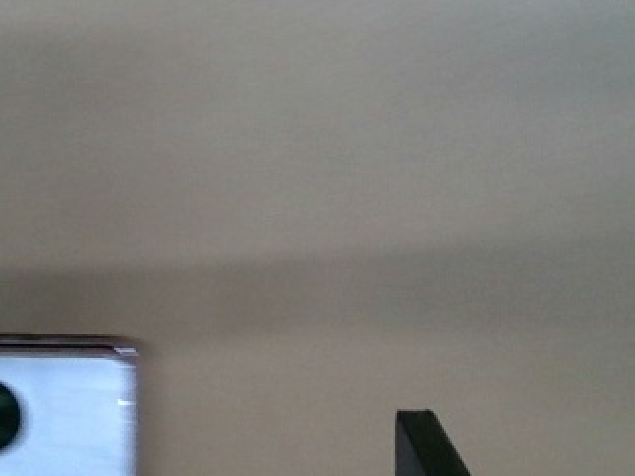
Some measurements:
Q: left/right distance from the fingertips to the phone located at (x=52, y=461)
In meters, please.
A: For the phone located at (x=52, y=461): 0.05 meters to the left.
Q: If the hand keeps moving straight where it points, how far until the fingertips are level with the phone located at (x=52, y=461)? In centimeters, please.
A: 9 centimeters forward.
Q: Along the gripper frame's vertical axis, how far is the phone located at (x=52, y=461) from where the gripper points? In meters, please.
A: The TCP, moving up or down in the gripper frame to center on the phone located at (x=52, y=461), needs to go 0.06 meters down.
